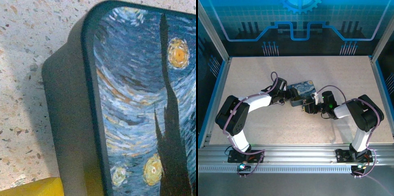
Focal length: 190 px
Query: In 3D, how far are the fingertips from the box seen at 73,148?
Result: Approx. 34mm.
